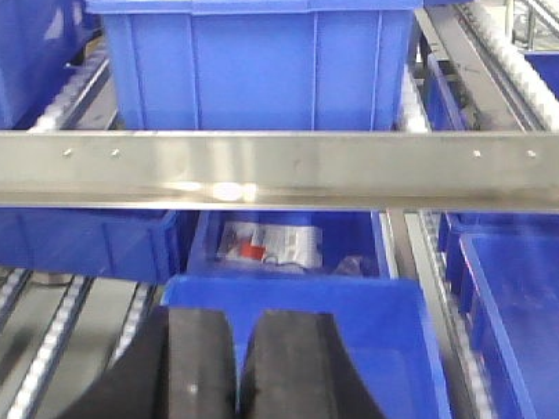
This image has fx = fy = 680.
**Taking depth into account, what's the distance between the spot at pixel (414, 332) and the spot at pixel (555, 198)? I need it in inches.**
15.3 inches.

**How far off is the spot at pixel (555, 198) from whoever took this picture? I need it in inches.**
31.0 inches.

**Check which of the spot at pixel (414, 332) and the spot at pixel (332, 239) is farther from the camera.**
The spot at pixel (332, 239).

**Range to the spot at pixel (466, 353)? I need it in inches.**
46.0 inches.

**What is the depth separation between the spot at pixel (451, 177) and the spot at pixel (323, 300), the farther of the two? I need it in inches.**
14.8 inches.

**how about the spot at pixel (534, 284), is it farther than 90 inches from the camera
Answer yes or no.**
No.

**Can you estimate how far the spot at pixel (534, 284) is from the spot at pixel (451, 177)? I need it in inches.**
24.8 inches.

